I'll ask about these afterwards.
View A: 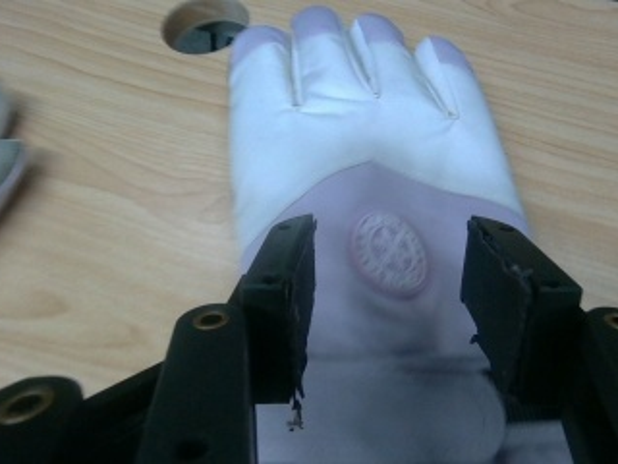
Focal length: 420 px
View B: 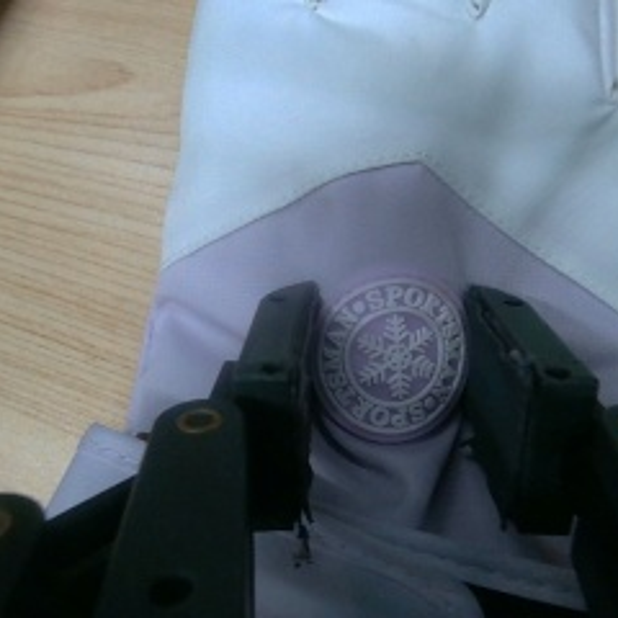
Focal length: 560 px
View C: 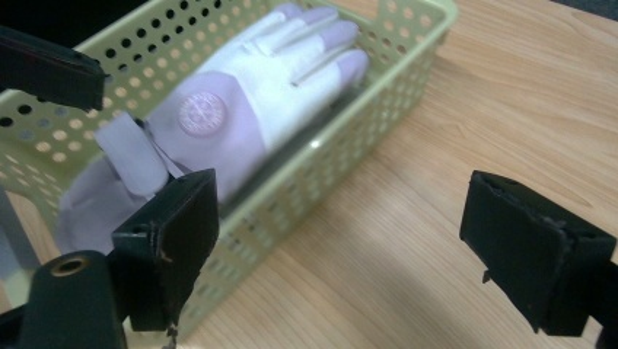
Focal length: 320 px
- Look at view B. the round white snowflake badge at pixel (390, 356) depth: 9.1 cm
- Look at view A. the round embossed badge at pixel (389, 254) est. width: 2.0 cm
